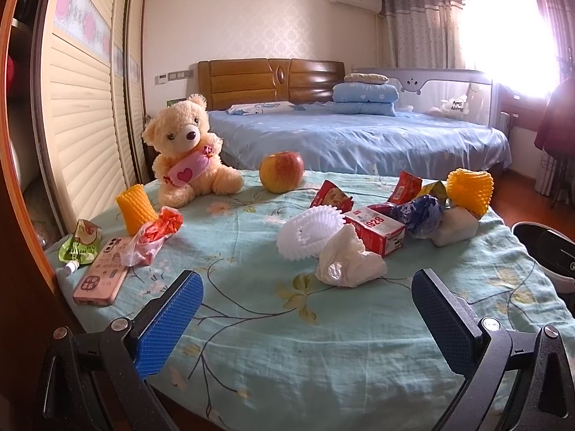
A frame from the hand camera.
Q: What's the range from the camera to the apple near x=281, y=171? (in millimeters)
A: 484
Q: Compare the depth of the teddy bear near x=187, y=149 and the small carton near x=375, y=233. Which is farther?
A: teddy bear
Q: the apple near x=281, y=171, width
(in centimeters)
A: 9.0
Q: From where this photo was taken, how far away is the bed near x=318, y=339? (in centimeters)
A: 20.0
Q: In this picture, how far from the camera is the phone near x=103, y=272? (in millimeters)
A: 256
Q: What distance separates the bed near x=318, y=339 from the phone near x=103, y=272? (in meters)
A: 0.296
